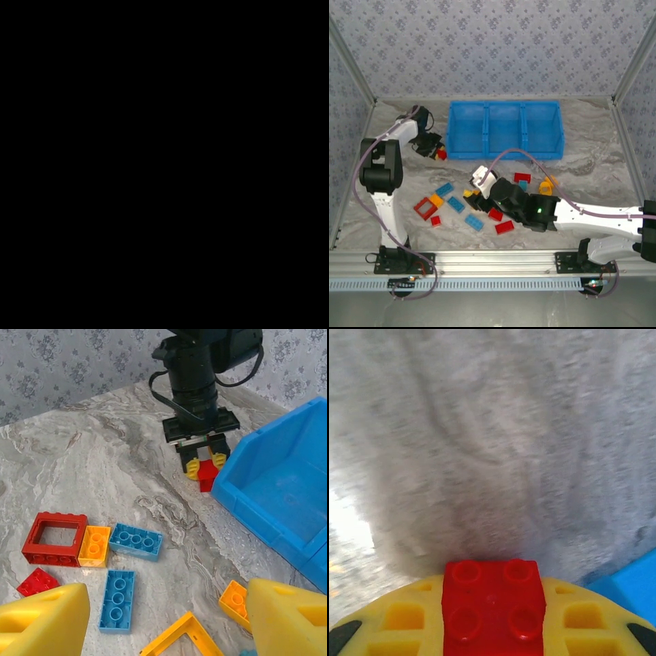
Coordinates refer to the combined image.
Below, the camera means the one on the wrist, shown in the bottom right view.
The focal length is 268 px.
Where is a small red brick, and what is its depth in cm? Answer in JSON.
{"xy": [494, 608], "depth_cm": 7.5}
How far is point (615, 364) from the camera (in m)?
0.07
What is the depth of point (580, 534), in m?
0.10
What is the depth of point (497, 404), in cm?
6.7
